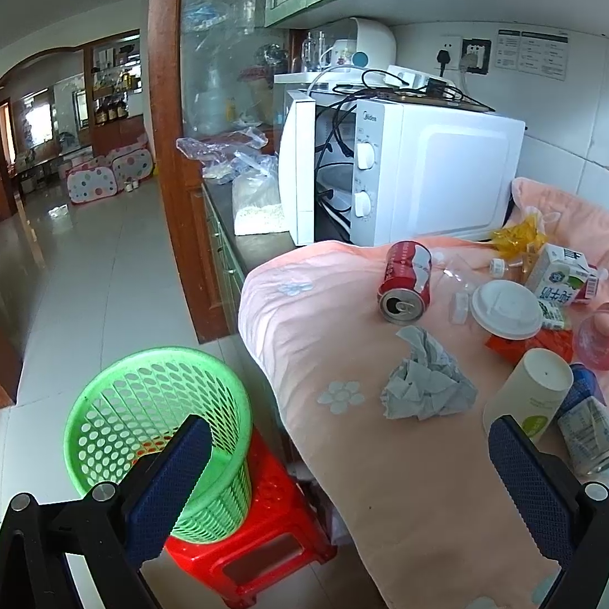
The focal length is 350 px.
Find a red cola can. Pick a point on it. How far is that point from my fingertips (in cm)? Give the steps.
Where the fingertips would meet: at (349, 411), depth ~ 13.1 cm
Red cola can: at (404, 294), depth ~ 39.2 cm
Ahead = object depth - fingertip depth = 39.2 - 13.1 = 26.1 cm
Right of the fingertips ~ 6.2 cm
Down from the fingertips ~ -6.5 cm
Total distance = sqrt(ahead**2 + right**2 + down**2) = sqrt(26.1**2 + 6.2**2 + (-6.5)**2) = 27.6 cm
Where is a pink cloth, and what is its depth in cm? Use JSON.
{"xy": [441, 536], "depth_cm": 22.8}
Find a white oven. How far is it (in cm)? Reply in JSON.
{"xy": [401, 170], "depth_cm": 43.4}
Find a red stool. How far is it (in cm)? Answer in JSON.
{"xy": [270, 554], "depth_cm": 64.8}
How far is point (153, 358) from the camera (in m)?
0.444
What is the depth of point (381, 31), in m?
0.634
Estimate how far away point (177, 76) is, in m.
0.752
